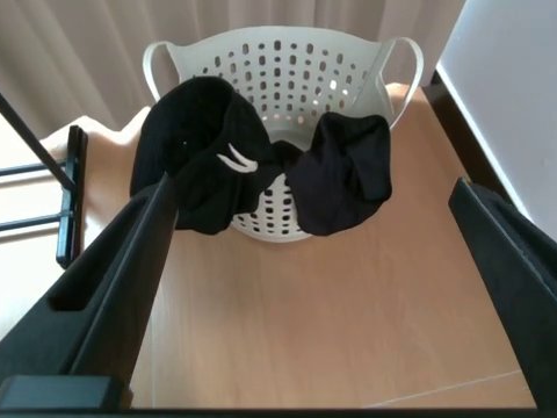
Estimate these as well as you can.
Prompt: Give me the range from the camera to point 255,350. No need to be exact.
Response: 74 cm

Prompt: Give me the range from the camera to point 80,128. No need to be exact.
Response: 103 cm

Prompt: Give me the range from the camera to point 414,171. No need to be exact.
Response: 96 cm

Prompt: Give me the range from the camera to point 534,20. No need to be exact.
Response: 72 cm

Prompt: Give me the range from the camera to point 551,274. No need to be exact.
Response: 13 cm

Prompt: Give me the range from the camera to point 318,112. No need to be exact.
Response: 85 cm

